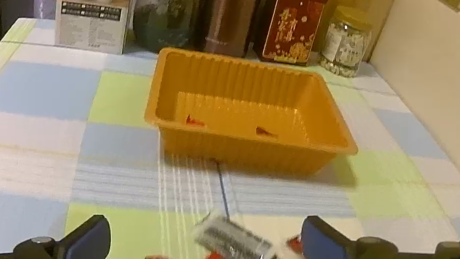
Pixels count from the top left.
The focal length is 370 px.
Is the orange tray's width bigger than 0.67 m? Return a boolean.
false

